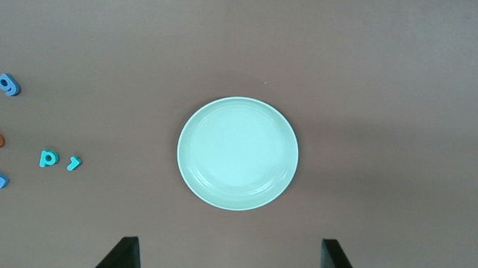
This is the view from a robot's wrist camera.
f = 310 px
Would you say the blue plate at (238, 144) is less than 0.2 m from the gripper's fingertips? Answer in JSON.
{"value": false}
